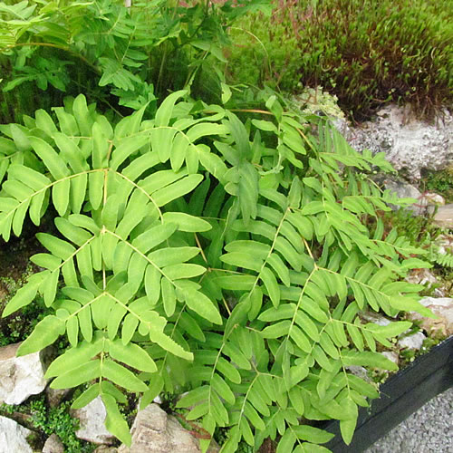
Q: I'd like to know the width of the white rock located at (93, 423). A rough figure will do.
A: 8 cm
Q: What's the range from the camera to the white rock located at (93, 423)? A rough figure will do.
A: 139 cm
